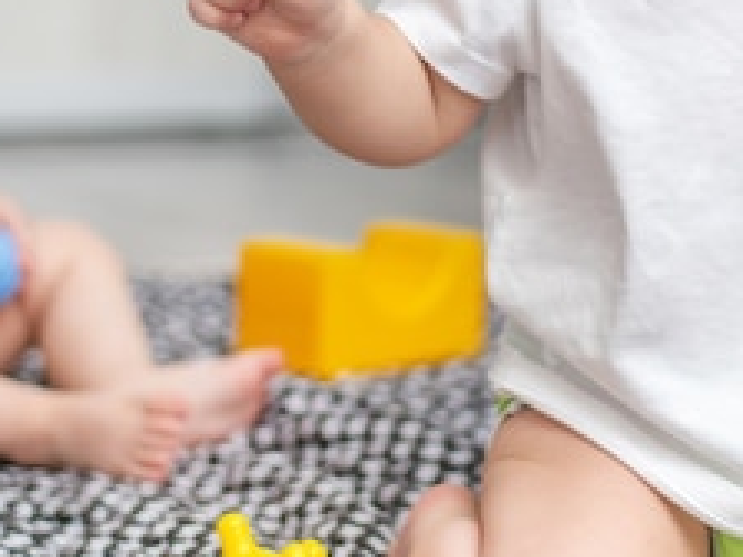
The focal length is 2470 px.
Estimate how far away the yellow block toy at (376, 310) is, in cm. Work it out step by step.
Endpoints: (235, 315), (485, 288)
Physical size ≈ 15.5 cm
Size in pixels = √((485 − 235)² + (315 − 288)²) = 251 px
Distance from the camera = focal length × physical size / size in pixels = 2470 × 15.5 / 251 = 152.5 cm
